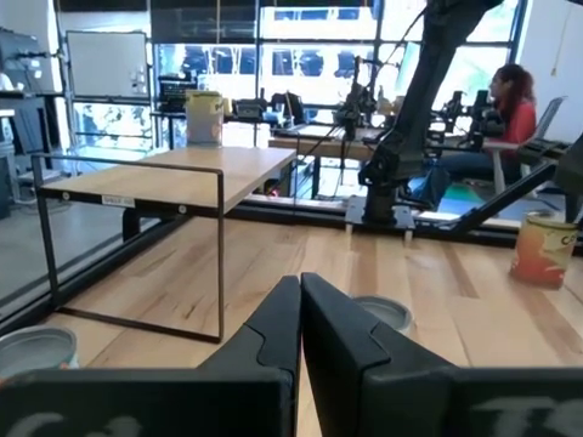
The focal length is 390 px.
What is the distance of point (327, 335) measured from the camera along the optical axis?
0.257 feet

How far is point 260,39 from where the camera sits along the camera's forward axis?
3.712 meters

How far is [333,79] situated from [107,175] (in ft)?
11.679

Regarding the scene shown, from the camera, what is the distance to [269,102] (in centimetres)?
353.5

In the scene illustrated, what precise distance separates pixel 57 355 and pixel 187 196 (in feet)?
0.591

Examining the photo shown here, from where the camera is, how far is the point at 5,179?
305.9 cm

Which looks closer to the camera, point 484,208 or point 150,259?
point 150,259

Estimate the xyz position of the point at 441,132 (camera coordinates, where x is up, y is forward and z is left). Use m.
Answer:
(0.521, 2.473, -0.907)

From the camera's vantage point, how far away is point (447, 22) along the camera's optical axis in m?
0.590

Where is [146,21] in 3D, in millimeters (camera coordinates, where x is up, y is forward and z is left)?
(1947, 3780, 1433)

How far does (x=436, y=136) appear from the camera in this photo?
2494 mm

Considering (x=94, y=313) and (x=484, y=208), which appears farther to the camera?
(x=484, y=208)

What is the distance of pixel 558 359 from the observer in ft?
1.406

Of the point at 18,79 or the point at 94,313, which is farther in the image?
the point at 18,79

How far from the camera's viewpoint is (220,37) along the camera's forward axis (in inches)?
147.56

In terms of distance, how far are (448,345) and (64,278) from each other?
46.1 cm

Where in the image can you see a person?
[510,103]

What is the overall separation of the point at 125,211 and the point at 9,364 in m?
0.454
